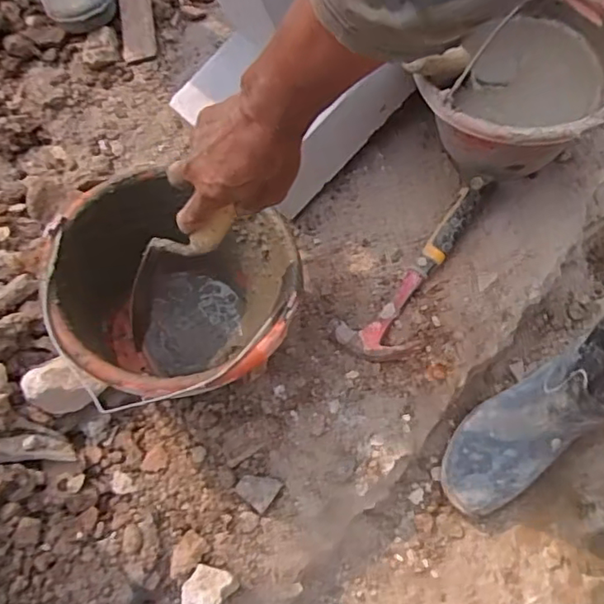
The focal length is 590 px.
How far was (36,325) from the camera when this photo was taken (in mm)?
660

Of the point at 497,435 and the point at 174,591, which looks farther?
the point at 497,435

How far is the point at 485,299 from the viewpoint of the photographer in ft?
2.29

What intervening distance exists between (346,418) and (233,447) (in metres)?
0.13

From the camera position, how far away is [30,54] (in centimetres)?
86.8

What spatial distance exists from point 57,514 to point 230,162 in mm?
386

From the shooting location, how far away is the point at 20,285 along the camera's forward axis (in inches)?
25.79

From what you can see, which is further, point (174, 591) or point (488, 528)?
point (488, 528)

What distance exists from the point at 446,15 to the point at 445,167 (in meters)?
0.48

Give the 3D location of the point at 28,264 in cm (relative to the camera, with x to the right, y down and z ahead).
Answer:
(-31.5, -4.3, 68.0)

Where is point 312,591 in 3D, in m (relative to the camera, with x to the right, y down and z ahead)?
(0.011, 0.316, 0.646)

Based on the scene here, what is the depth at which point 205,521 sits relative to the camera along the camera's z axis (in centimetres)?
59.8

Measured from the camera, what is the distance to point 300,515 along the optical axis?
0.63 meters

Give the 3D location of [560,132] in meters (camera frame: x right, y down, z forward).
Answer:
(0.265, -0.174, 0.605)

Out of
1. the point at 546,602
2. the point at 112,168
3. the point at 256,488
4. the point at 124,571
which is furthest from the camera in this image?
the point at 112,168

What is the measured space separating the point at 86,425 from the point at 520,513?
1.666 ft

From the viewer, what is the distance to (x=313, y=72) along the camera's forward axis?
36.3cm

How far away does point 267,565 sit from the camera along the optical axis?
1.984 feet

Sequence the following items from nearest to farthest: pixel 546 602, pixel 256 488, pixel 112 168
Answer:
pixel 256 488 < pixel 546 602 < pixel 112 168

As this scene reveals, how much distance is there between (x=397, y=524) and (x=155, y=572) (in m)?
0.28

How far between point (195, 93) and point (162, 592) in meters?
0.56

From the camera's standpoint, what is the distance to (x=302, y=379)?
67.1 cm
